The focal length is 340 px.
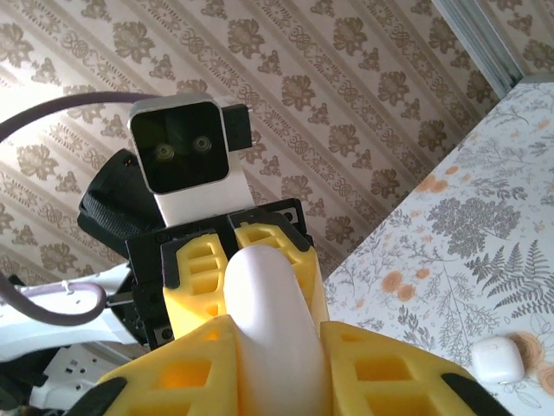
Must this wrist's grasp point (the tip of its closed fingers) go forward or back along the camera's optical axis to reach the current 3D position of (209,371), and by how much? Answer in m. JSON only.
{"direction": "back", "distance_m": 0.026}

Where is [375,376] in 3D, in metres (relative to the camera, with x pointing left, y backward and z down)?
(-0.020, -0.070, 0.035)

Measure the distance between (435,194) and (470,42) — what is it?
32.1 cm

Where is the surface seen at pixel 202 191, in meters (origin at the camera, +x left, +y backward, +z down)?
(0.041, -0.177, -0.008)

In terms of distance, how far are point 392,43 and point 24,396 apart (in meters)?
0.78

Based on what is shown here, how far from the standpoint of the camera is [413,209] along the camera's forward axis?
633mm

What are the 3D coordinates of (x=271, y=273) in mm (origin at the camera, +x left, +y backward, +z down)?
(2, -91, 18)

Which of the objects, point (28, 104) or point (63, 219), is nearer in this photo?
point (28, 104)

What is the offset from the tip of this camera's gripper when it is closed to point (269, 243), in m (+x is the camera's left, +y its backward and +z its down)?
(0.005, -0.052, -0.020)

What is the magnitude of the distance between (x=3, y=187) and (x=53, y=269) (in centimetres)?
18.3

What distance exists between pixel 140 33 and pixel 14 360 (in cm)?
51.8

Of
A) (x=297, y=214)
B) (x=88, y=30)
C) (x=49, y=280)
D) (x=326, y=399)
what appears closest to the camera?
(x=326, y=399)

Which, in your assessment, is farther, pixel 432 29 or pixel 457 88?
pixel 457 88

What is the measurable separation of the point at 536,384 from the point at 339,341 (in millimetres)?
364

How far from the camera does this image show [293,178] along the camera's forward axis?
0.70 m

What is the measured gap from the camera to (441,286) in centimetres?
47.3

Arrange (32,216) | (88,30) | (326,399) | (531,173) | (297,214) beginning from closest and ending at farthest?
(326,399)
(297,214)
(531,173)
(88,30)
(32,216)

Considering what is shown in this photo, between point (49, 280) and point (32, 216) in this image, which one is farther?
point (49, 280)

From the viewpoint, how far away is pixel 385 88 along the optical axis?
26.62 inches

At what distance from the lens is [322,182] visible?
2.354ft

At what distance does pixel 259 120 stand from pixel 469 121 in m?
0.46

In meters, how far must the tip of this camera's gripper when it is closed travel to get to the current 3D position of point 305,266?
0.04

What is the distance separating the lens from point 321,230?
2.462 ft

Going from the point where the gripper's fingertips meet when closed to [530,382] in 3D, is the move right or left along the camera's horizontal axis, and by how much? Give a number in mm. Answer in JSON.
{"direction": "right", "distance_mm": 242}

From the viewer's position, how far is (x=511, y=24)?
0.60m

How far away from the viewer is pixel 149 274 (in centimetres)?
17.2

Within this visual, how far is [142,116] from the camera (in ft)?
0.48
